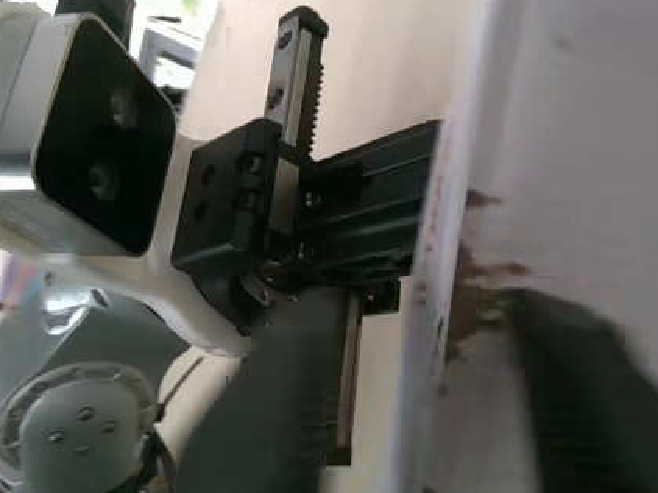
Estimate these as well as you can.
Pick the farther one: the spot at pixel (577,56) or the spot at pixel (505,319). the spot at pixel (577,56)
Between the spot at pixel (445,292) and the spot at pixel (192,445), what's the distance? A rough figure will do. 42 millimeters
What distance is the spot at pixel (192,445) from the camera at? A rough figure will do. 67 millimeters
